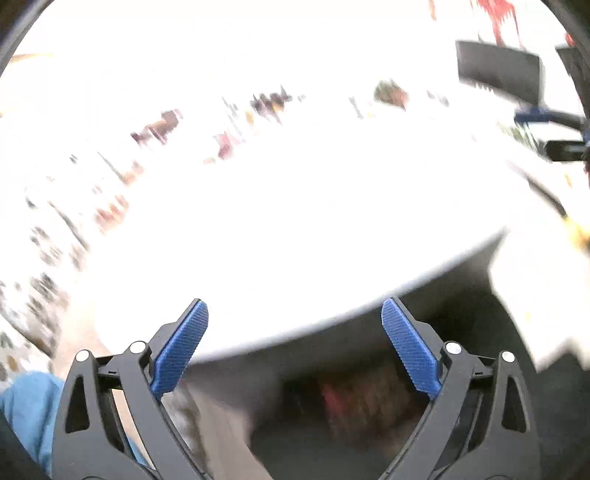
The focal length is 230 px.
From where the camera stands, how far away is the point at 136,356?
0.06m

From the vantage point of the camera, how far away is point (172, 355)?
0.229ft

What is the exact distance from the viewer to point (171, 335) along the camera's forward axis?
0.07 meters

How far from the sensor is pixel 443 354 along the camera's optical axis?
0.206 ft

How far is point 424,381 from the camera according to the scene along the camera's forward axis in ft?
0.20

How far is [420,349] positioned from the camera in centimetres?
7.1

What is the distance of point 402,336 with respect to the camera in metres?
0.09

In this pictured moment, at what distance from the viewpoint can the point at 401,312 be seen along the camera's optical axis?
0.306ft

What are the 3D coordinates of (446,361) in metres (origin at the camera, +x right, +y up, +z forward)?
(0.052, -0.042, 0.060)
